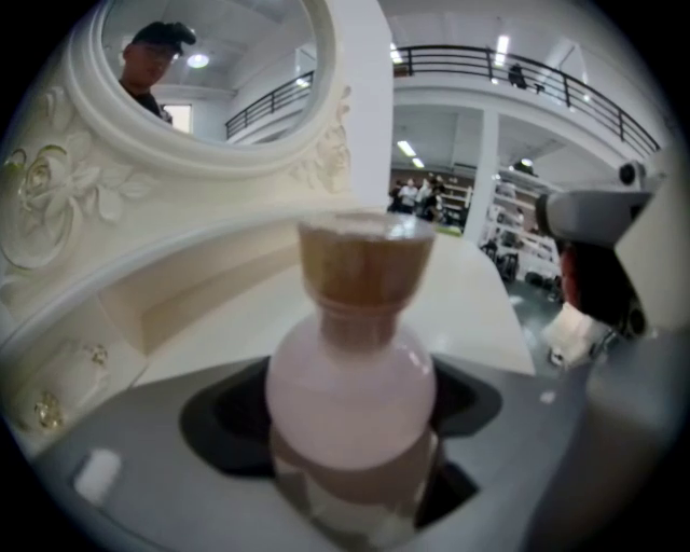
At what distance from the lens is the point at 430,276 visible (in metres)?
0.230

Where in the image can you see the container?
(350, 367)

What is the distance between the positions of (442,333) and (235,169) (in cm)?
32.0

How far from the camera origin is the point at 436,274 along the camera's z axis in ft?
0.775

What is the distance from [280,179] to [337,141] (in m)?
0.208

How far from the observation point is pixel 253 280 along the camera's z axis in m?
0.207

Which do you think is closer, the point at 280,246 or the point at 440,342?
the point at 440,342

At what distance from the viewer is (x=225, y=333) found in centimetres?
12.5

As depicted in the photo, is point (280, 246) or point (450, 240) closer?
point (280, 246)

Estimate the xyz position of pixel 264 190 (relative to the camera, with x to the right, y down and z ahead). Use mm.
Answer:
(-138, -147, 242)

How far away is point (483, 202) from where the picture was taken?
1.802 m

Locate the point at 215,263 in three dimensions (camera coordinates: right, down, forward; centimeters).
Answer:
(-19.6, -1.9, 20.7)

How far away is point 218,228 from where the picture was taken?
0.110m

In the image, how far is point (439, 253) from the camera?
331 mm

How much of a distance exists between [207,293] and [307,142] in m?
0.326

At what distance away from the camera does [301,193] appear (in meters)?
0.317

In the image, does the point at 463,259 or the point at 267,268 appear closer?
the point at 267,268
